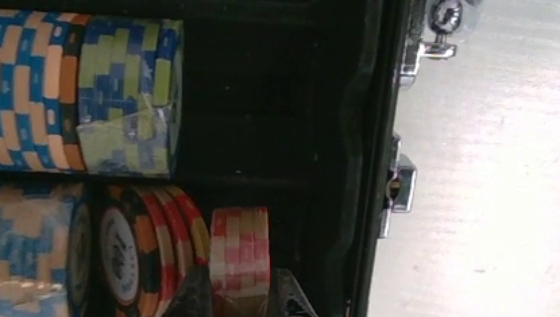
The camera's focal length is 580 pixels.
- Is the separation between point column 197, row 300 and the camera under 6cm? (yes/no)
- no
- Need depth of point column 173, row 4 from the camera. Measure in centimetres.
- The depth is 14.7cm.
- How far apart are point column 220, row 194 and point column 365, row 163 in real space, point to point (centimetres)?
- Looks like 4.1cm.
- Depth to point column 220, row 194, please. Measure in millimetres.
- Point column 220, row 194 sits about 163mm away.
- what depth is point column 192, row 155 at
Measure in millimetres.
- Close to 163mm.
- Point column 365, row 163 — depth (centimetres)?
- That's 15.1cm.
